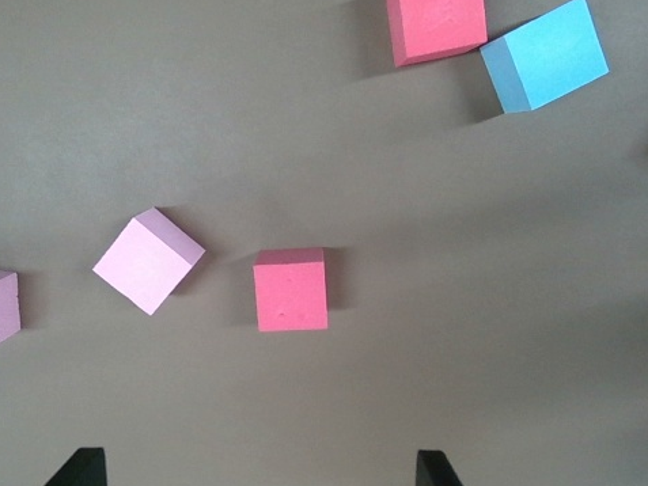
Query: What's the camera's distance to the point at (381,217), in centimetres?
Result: 49.2 centimetres.
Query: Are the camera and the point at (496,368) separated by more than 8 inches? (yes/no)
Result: Yes.
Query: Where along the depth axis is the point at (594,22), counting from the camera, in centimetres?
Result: 46.2 centimetres.
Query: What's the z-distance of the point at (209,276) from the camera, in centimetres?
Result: 50.1 centimetres.
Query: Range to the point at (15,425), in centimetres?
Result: 53.2 centimetres.
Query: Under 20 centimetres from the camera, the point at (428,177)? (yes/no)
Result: No.
